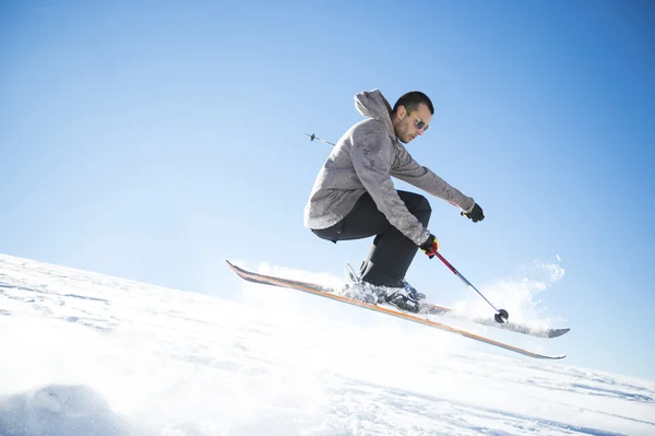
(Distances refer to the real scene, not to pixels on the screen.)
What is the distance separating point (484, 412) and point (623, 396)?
263 inches

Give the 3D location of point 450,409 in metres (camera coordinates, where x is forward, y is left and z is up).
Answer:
(4.34, -1.45, -2.26)

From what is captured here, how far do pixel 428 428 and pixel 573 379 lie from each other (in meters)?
9.75

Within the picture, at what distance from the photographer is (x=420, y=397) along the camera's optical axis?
15.5 feet

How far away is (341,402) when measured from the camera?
12.0ft

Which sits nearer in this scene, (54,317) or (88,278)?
(54,317)

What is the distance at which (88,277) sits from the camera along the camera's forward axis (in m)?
14.8

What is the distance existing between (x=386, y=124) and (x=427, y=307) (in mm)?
2074

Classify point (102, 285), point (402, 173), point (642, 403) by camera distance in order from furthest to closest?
1. point (102, 285)
2. point (642, 403)
3. point (402, 173)

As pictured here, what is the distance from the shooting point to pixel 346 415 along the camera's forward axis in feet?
10.6

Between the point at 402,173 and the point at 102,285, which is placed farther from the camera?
the point at 102,285

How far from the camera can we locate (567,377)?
10.9 metres

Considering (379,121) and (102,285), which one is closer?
(379,121)

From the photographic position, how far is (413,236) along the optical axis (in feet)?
10.0

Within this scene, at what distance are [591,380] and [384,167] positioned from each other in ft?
39.3

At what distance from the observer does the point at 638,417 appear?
237 inches

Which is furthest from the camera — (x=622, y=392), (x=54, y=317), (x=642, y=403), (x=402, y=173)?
(x=622, y=392)

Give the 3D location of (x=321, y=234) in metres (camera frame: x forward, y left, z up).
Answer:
(3.58, 0.06, -0.16)

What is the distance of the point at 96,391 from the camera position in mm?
2480

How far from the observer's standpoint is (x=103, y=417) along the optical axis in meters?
2.30

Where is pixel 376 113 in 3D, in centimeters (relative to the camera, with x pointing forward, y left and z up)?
(326, -43, 93)

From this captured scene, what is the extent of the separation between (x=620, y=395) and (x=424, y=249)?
9185mm

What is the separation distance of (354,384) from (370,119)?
11.1 ft
